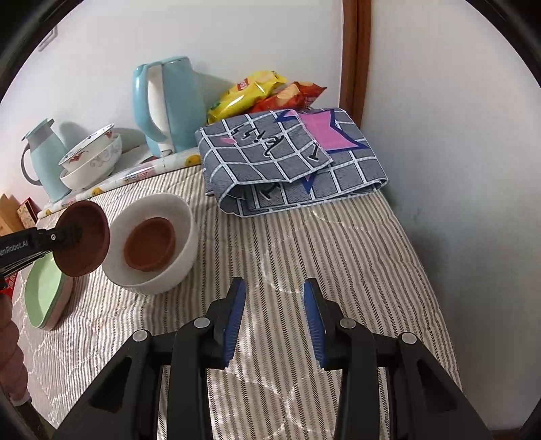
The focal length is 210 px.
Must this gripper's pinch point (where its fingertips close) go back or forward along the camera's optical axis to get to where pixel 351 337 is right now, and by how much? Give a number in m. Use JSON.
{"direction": "back", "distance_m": 0.061}

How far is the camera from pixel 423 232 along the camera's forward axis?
342 mm

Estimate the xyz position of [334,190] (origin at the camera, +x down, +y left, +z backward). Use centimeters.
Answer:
(-5.6, -8.4, -28.0)

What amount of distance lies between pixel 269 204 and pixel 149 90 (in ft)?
0.956

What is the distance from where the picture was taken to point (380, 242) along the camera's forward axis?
240mm

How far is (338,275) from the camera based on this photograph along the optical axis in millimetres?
217

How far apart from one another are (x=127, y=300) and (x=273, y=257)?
0.627 feet

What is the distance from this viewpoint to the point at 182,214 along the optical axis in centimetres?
21.4

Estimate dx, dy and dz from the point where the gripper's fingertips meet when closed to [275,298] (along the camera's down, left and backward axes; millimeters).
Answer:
(32, 1, -75)

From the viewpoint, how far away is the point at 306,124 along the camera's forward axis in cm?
29.7

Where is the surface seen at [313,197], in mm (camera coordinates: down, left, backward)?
(-46, -53, -282)

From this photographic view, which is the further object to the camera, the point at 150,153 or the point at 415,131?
the point at 150,153

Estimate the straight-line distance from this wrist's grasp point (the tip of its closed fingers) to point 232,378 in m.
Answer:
0.111

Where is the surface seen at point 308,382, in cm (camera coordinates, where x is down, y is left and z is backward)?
(13.8, -3.1, -15.1)

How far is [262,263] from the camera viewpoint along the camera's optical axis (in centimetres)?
22.9

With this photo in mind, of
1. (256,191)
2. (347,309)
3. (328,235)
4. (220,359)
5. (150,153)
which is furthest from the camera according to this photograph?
(150,153)

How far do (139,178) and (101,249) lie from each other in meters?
0.266

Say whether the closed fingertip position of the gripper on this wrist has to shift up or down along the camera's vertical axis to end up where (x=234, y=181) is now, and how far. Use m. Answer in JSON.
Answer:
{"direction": "up", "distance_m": 0.091}

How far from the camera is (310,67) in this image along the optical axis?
0.401m

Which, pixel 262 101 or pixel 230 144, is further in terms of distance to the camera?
pixel 262 101

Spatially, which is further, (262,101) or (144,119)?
(262,101)

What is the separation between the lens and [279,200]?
276 millimetres

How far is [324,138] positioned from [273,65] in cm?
28.1

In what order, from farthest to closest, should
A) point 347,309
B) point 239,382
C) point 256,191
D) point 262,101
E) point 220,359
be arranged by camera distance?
1. point 262,101
2. point 256,191
3. point 347,309
4. point 239,382
5. point 220,359

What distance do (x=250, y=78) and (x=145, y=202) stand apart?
0.341 meters

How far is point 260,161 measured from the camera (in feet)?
0.912

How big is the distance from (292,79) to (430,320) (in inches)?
22.01
